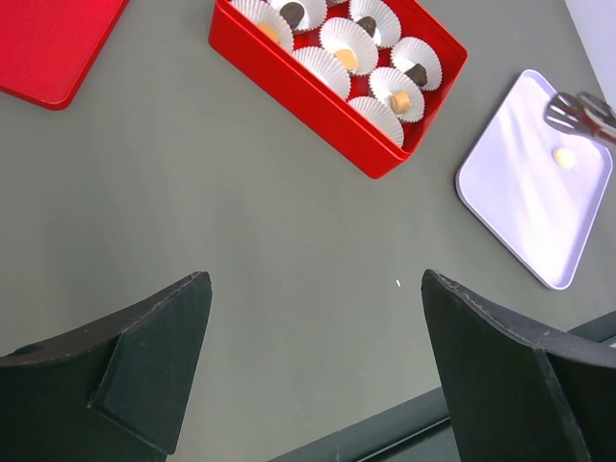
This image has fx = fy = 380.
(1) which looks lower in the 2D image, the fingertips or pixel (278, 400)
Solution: Pixel (278, 400)
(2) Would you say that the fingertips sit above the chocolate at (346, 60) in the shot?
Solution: No
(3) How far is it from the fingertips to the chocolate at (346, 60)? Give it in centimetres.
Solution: Roughly 37.4 cm
